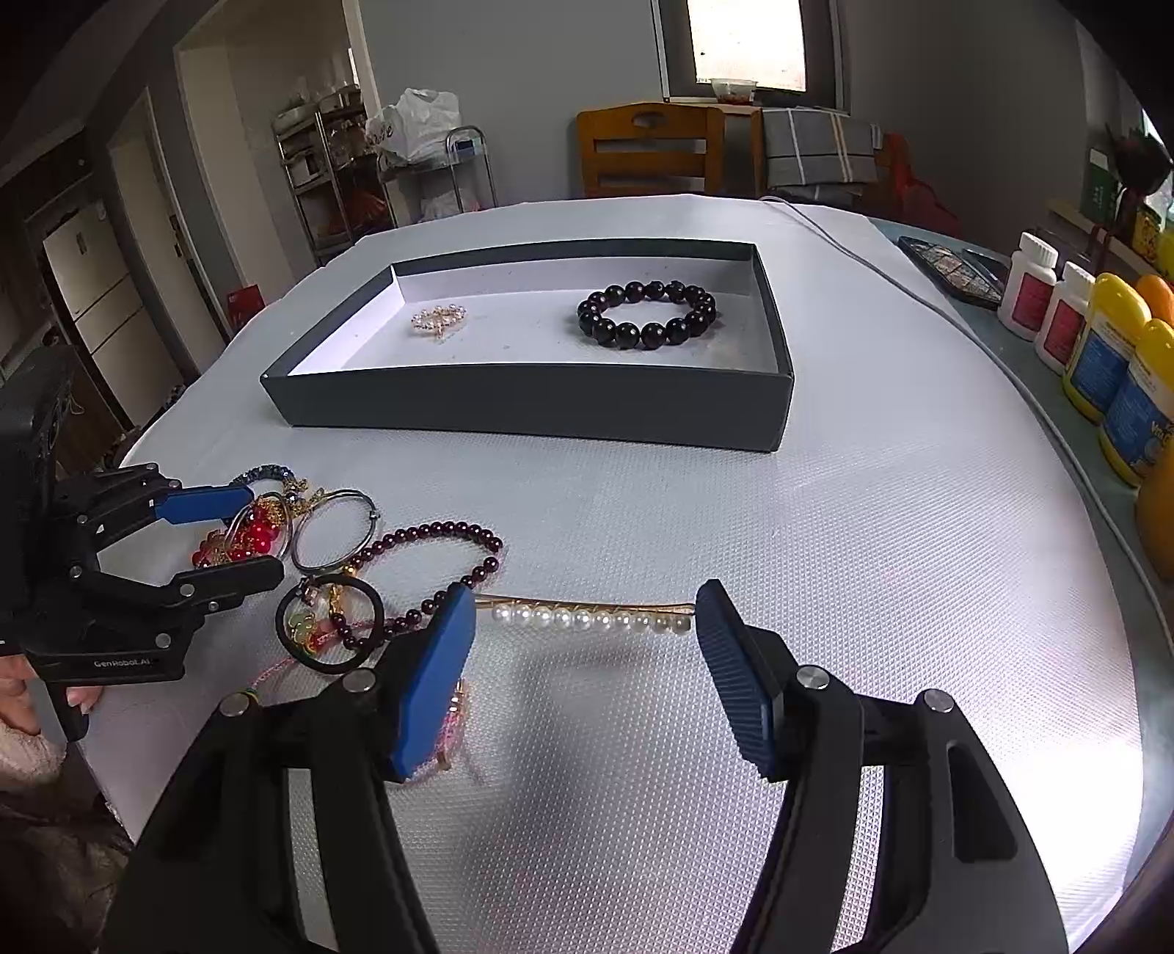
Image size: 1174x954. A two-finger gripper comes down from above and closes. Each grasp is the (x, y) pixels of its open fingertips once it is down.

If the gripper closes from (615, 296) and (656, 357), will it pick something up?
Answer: Yes

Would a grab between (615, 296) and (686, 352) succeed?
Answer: Yes

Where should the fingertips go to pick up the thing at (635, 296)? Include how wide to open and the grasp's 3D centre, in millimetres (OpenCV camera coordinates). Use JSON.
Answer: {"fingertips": [[572, 323], [617, 318]], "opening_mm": 29, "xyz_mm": [8, -103, 277]}

